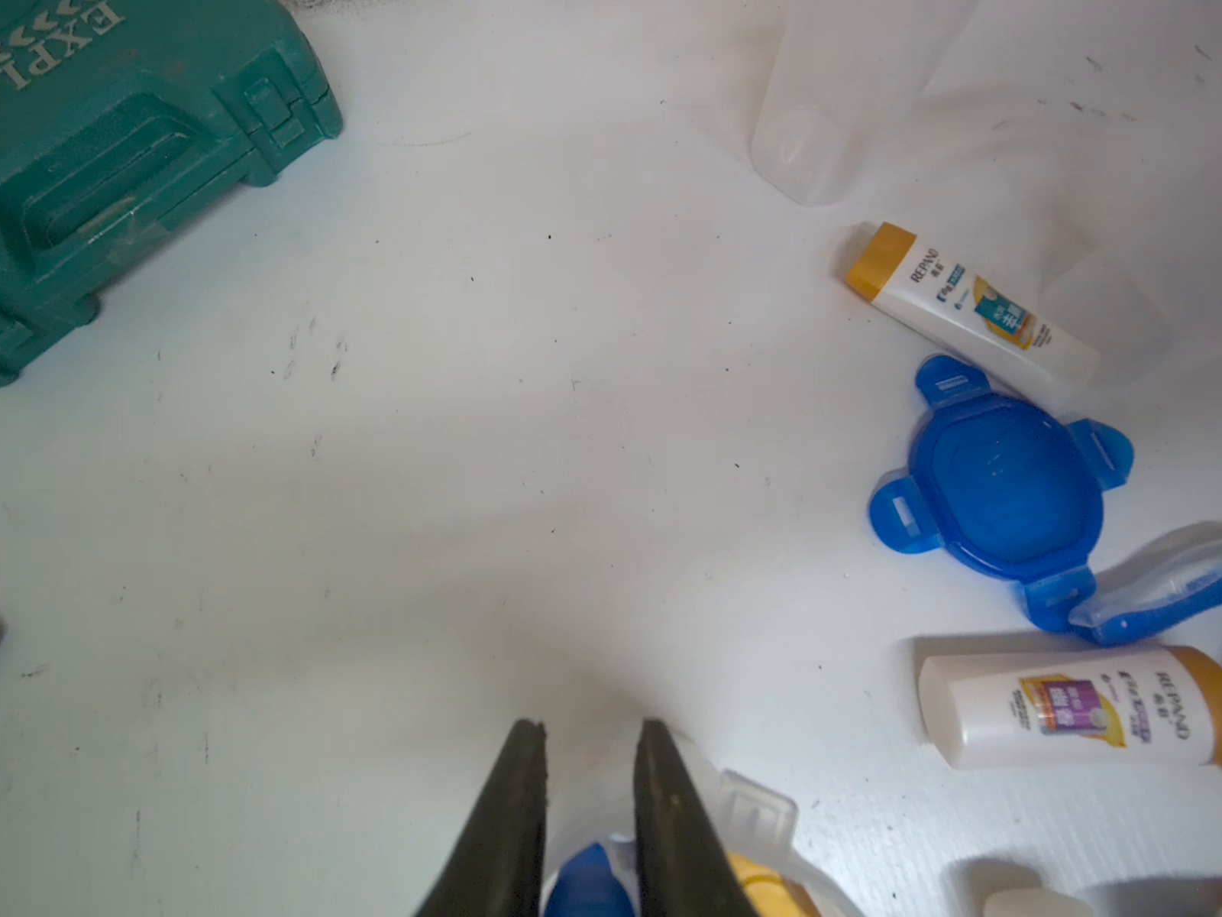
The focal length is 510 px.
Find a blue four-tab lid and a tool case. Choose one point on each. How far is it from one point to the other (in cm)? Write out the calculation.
Blue four-tab lid: at (998, 494), depth ≈ 24.0 cm
Tool case: at (66, 122), depth ≈ 24.6 cm
Difference in the image plane ≈ 47.5 cm
Depth difference = 24.6 - 24.0 = 0.6 cm
Straight-line distance = √(difference in the image plane² + depth difference²) = √(47.5² + 0.6²) = 47.5 cm
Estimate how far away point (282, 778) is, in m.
0.218
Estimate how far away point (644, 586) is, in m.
0.238
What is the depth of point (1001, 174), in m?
0.298
